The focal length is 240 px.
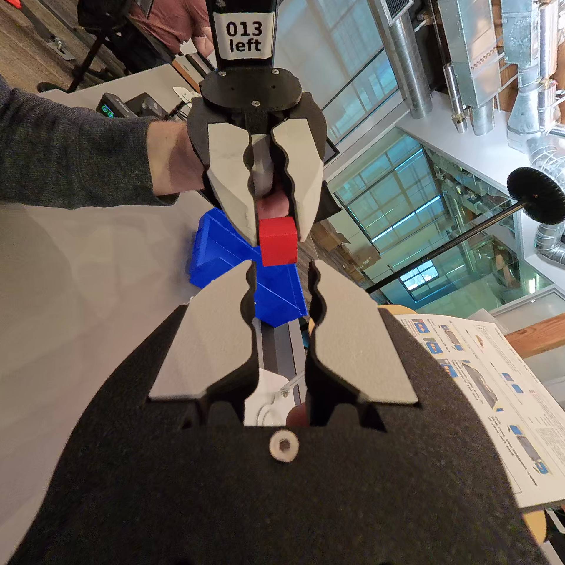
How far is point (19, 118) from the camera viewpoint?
0.778 ft

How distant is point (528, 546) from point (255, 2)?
0.804ft

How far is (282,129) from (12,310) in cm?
33.8

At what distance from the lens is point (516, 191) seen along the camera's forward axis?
1.540m

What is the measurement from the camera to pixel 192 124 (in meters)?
0.158

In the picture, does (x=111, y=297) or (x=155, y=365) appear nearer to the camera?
(x=155, y=365)

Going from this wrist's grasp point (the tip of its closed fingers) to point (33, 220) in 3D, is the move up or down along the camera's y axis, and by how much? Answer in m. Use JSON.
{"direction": "up", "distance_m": 0.074}

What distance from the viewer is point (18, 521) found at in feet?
0.632

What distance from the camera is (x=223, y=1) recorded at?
141 mm

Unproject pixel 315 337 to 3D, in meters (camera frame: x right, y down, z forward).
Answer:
(0.011, 0.018, 0.079)

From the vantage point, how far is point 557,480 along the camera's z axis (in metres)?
0.309

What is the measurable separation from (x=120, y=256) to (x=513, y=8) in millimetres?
3419

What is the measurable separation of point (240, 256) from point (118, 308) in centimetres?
37.8

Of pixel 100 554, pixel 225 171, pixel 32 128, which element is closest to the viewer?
pixel 100 554

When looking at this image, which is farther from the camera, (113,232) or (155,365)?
(113,232)

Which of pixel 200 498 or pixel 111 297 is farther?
pixel 111 297

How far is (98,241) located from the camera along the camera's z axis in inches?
14.96

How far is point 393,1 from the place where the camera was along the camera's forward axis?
3042 mm

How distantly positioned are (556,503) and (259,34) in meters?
0.577

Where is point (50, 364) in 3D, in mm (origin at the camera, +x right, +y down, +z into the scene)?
(-252, 89, 258)

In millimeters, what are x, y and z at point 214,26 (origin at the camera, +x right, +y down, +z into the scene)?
(-44, -167, 154)

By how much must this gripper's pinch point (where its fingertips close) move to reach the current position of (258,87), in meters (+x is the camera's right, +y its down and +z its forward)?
(-0.018, -0.131, 0.029)

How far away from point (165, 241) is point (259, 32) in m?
0.418

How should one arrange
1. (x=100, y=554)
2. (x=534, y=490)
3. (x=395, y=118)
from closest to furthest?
(x=100, y=554) → (x=534, y=490) → (x=395, y=118)

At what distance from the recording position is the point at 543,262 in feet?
10.381

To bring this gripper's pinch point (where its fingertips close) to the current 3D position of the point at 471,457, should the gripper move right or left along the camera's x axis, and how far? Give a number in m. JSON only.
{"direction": "right", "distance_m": 0.040}

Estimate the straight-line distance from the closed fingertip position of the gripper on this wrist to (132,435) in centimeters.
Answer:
10.6
